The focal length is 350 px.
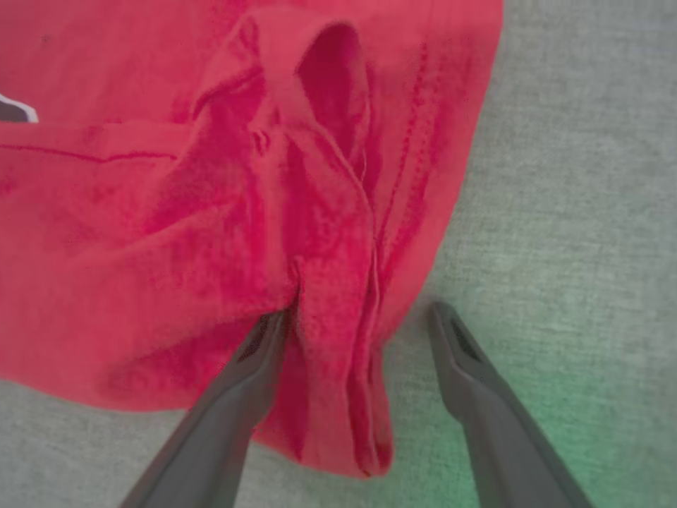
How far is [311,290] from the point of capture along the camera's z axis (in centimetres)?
9.3

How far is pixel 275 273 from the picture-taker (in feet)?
0.310

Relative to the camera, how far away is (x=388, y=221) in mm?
93

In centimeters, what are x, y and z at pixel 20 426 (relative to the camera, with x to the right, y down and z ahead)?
(-11.5, 6.2, 12.4)

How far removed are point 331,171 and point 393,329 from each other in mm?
46

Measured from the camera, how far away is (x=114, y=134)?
114mm

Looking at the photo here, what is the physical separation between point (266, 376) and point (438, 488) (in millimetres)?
58

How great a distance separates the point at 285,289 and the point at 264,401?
28mm

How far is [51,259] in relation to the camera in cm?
11.3

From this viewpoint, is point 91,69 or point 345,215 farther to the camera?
point 91,69

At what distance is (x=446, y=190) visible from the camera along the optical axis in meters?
0.093

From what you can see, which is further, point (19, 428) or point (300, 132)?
point (19, 428)

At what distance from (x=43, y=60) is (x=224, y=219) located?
0.099 meters

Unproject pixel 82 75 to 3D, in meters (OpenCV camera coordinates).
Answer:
(-0.089, -0.062, 0.120)

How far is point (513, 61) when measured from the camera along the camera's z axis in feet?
0.322

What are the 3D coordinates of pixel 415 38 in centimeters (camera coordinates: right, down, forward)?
(2.1, -6.0, 9.4)

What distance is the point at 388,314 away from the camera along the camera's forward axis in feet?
0.305

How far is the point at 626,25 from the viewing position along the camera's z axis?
94 mm

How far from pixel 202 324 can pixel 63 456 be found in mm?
78

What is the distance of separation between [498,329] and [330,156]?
0.210 feet
